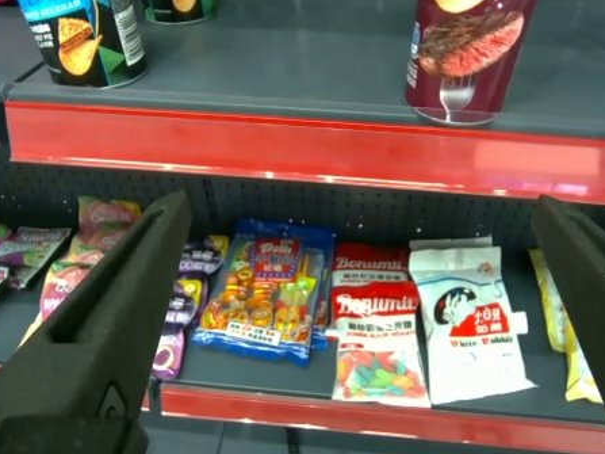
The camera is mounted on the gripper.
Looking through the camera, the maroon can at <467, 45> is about 23.9 centimetres away.
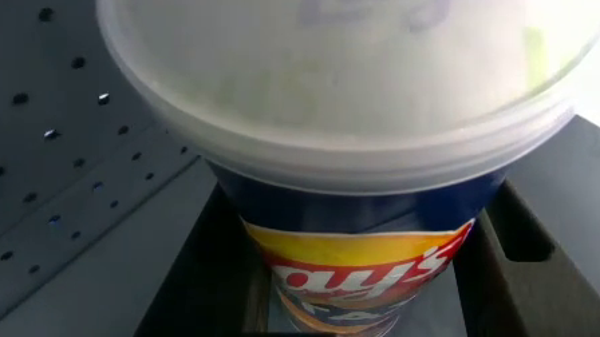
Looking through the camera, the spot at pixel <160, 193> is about 28.5 centimetres away.
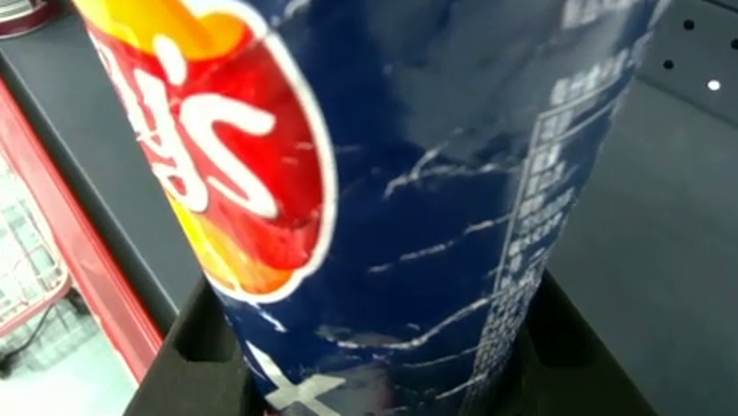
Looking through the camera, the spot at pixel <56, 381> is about 102.4 centimetres away.
